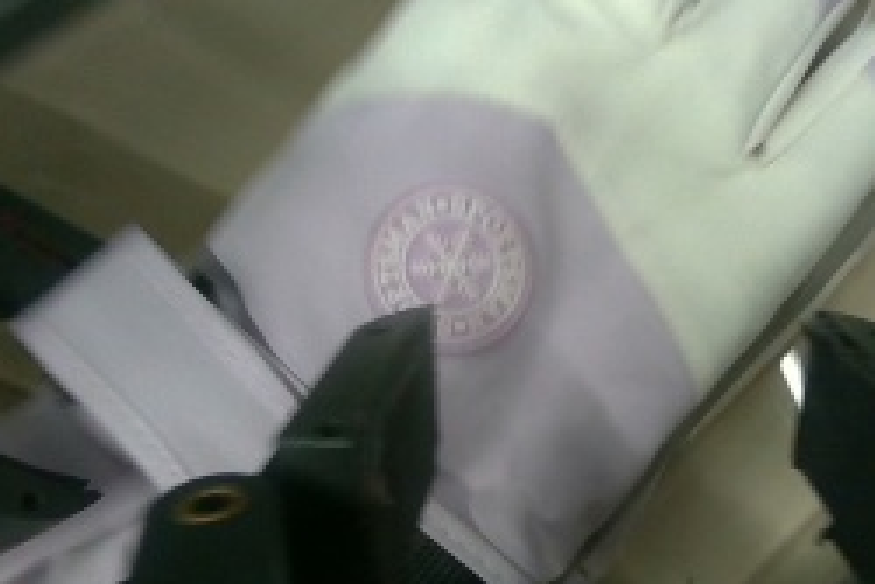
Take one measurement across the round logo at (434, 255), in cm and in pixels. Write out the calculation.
Real span ≈ 2.9 cm
Opposite edges: (376, 225), (525, 302)
Span in pixels = √((525 − 376)² + (302 − 225)²) = 168 px
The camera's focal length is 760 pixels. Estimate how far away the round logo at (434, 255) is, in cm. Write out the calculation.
Distance = focal length × real span / span in pixels = 760 × 2.9 / 168 = 13.1 cm
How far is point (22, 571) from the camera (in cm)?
12.6
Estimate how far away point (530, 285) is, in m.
0.137
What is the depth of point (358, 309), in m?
0.131
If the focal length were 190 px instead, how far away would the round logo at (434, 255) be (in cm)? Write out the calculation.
Distance = focal length × real span / span in pixels = 190 × 2.9 / 168 = 3.3 cm
